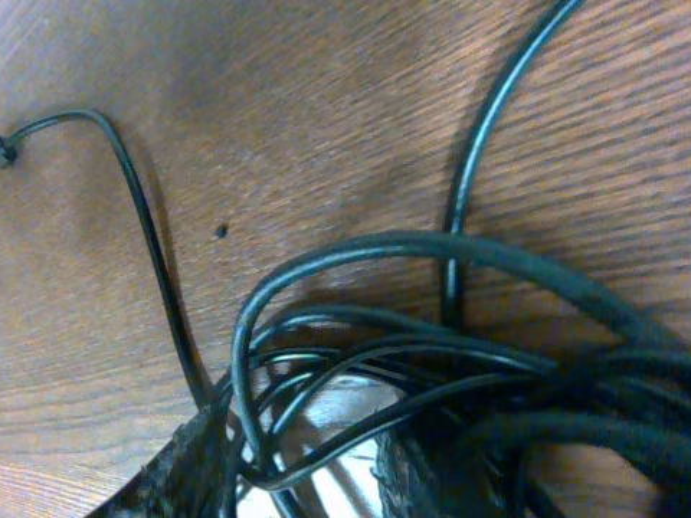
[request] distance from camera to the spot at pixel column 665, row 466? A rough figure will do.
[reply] About 7cm
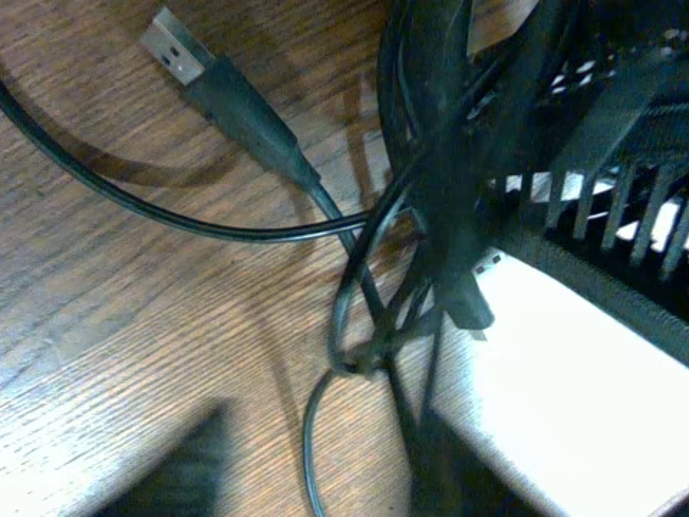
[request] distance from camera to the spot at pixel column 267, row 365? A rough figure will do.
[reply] About 14cm
